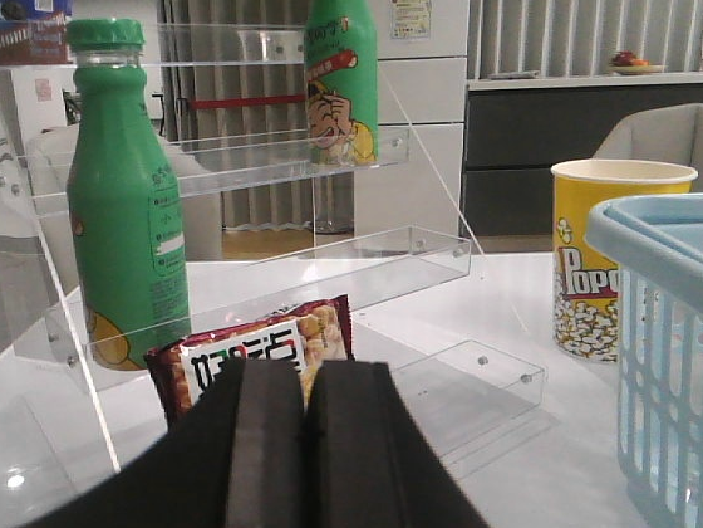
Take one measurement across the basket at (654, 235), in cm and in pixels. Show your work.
Physical size: about 20.3 cm
Edges: (647, 196), (647, 521)
Size in pixels = 521 - 196 = 325 px
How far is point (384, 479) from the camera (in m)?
0.080
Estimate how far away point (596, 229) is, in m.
0.365
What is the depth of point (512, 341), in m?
0.647
